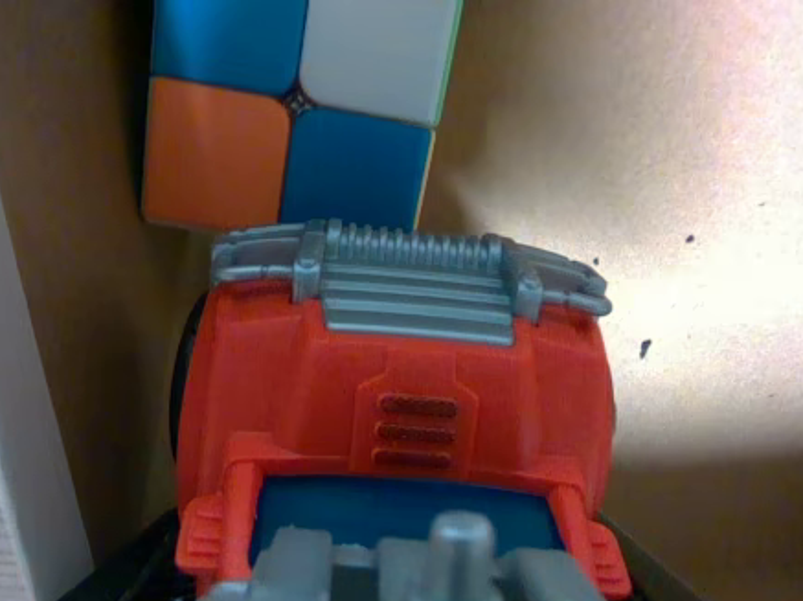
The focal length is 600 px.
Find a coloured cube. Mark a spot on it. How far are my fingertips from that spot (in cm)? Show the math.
Where the fingertips would meet: at (368, 543), depth ~ 9.5 cm
Coloured cube: at (379, 43), depth ~ 10.0 cm
Forward = object depth - fingertip depth = 10.0 - 9.5 = 0.5 cm
Right of the fingertips ~ 0.2 cm
Down from the fingertips ~ -8.2 cm
Distance = sqrt(forward**2 + right**2 + down**2) = sqrt(0.5**2 + 0.2**2 + (-8.2)**2) = 8.2 cm
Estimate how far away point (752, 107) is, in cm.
15.2
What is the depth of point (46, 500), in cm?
7.0
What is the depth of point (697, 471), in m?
0.180
